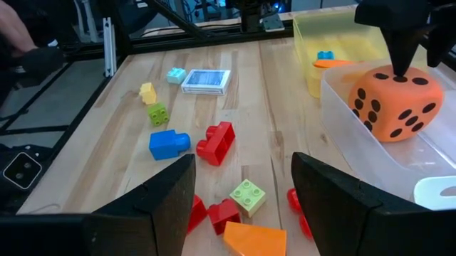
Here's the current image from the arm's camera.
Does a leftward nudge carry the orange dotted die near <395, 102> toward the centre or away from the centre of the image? Toward the centre.
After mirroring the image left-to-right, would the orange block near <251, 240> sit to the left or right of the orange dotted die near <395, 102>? Right.
